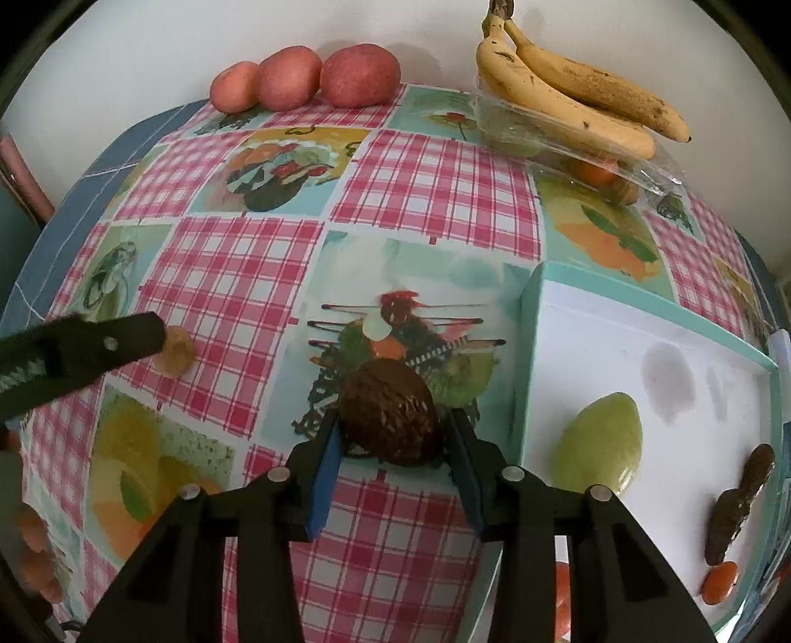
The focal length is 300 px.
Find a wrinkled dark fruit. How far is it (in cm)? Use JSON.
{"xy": [385, 405], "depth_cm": 10.2}
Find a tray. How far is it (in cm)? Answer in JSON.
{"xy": [594, 331], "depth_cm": 13.6}
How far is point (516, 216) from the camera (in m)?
0.165
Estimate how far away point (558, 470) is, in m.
0.096
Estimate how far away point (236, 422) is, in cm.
12.6
